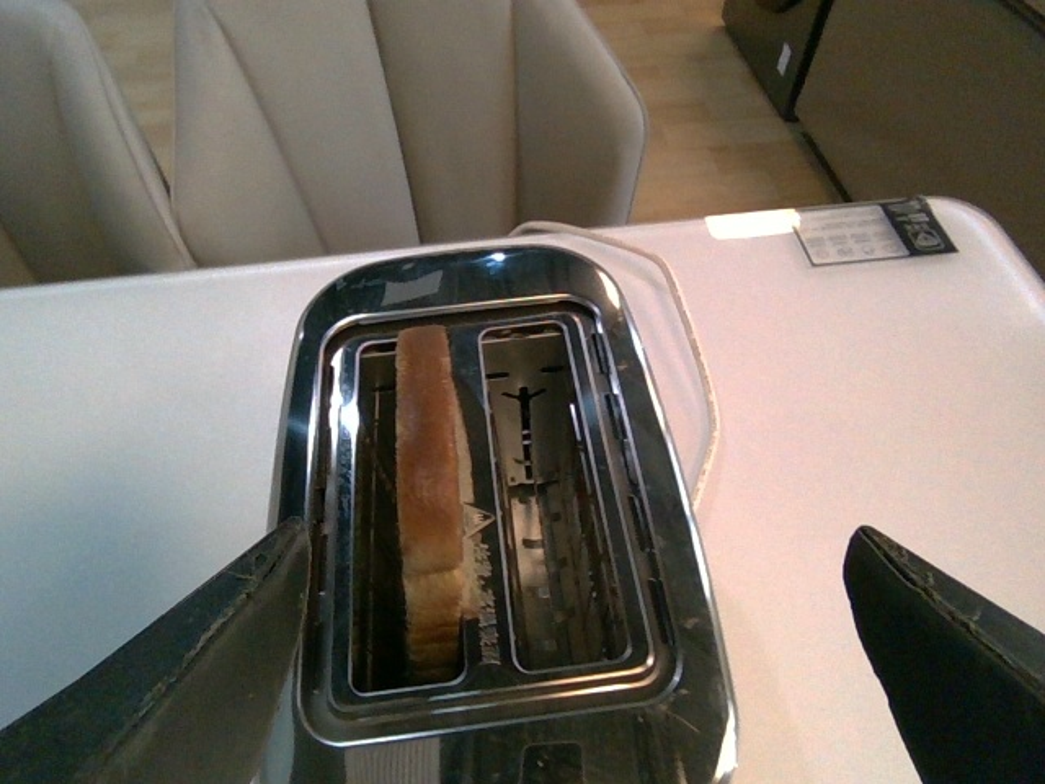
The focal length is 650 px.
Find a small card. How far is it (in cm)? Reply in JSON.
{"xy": [866, 234], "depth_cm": 58.8}
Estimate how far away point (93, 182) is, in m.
0.601
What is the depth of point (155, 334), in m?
0.556
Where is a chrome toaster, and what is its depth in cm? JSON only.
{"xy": [492, 523], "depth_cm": 23.1}
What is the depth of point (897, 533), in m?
0.433
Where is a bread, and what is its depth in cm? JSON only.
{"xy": [428, 492], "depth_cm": 19.8}
